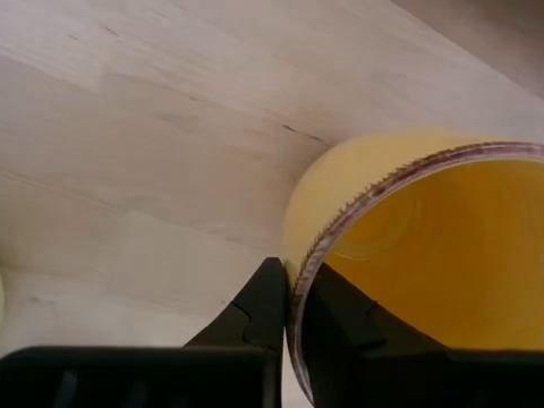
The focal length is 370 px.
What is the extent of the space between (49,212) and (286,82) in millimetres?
121

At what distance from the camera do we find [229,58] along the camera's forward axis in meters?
0.158

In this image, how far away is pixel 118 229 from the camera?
16.7 centimetres

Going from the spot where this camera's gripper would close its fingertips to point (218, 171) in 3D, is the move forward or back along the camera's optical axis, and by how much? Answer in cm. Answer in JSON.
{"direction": "forward", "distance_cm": 6.3}

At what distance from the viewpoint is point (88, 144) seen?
0.151 meters

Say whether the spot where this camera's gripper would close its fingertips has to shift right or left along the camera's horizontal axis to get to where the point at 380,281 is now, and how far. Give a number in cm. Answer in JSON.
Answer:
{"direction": "right", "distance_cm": 4.3}

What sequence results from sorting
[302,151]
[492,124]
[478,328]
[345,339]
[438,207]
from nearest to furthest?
[345,339]
[478,328]
[438,207]
[302,151]
[492,124]

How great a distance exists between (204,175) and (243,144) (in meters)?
0.023

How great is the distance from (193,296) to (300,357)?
121 mm

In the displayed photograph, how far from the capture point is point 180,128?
0.161 meters

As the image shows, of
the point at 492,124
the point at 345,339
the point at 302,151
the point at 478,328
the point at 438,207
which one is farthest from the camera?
the point at 492,124

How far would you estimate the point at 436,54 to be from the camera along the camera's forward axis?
189 millimetres

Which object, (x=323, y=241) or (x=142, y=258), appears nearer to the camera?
(x=323, y=241)

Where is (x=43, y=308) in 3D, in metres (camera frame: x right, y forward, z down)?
(-0.110, 0.168, 0.050)

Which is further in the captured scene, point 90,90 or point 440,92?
point 440,92

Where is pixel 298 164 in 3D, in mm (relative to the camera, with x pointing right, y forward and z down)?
(13, 185, -19)

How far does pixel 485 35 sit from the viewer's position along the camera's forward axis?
0.195 m

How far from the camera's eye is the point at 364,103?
185mm

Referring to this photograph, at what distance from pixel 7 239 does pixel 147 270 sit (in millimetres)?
63

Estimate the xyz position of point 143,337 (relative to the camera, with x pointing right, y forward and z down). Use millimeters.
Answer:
(-68, 189, 71)

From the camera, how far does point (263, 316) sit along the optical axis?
0.220 feet

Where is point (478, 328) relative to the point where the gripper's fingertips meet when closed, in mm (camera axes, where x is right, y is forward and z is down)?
(68, 20, 22)

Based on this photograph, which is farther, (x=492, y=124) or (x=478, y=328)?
(x=492, y=124)

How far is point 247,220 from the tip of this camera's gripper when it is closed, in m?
0.078

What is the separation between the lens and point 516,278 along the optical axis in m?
0.128

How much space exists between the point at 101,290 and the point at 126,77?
0.101 metres

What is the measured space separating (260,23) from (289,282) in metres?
0.119
